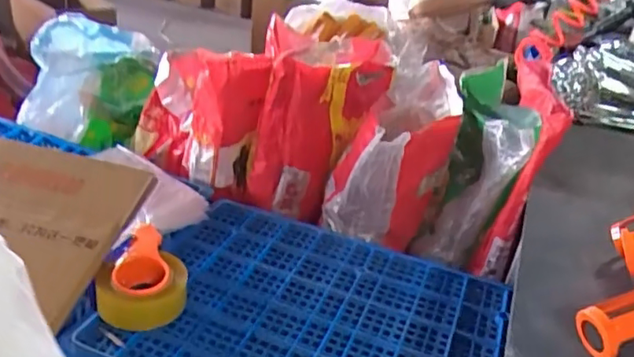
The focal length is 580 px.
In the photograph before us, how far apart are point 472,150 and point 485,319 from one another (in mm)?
378

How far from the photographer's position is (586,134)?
1.140m

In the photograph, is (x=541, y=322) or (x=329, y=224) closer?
(x=541, y=322)

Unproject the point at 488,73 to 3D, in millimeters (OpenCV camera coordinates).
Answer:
(340, -208, 1146)

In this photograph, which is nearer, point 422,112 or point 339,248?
point 339,248

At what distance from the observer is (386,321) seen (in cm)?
91.0

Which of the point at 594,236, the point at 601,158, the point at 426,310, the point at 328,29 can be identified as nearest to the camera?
the point at 594,236

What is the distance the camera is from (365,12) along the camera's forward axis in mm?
1976

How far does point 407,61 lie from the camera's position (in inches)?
66.40

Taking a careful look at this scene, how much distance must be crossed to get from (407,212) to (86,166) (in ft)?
1.934

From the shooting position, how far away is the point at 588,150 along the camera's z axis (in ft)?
3.591

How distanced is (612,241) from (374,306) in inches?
14.40

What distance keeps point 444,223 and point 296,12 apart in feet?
3.091

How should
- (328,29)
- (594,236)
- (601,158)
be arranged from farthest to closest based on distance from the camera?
(328,29)
(601,158)
(594,236)

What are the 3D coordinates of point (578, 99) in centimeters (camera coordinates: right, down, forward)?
(56.7, -17.1, 125.7)

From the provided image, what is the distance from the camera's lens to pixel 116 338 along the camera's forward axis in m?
0.817

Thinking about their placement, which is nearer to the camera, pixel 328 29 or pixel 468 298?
pixel 468 298

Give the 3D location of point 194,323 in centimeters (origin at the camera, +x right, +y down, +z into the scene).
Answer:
(-18.2, 21.6, 86.3)

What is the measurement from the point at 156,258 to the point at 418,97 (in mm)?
676

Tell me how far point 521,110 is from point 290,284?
0.504 metres

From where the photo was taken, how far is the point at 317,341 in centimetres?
85.8

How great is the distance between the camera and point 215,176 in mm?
1219

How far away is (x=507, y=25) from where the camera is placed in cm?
270.6
